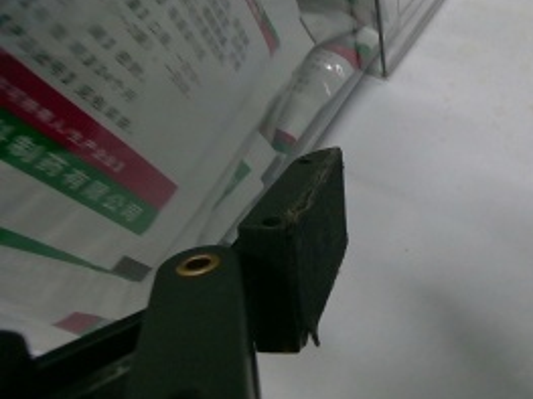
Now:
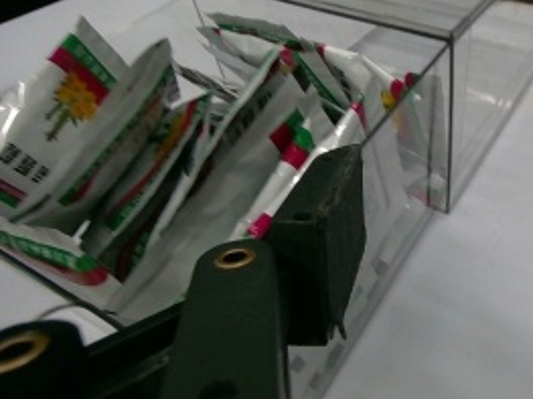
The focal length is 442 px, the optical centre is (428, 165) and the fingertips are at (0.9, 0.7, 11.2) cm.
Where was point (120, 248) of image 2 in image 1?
out of view
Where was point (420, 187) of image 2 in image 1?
[345, 43]
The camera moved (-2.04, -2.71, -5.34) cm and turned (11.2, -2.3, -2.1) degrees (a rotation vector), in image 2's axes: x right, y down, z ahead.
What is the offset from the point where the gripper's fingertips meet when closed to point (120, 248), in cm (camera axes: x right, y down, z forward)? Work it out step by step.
Match in image 1: out of view, so can't triangulate
Estimated depth ≈ 15.1 cm
Right of the camera = (x - centre x) * depth / focal length = (120 - 428) * 15.1 / 442 = -10.5 cm
Down from the camera = (y - centre y) * depth / focal length = (248 - 165) * 15.1 / 442 = 2.8 cm
Offset = (right, down, depth) - fingertips = (-10.5, 2.8, 15.1) - (0.9, 0.7, 11.2) = (-11.4, 2.1, 3.9) cm
Between the fingers? no
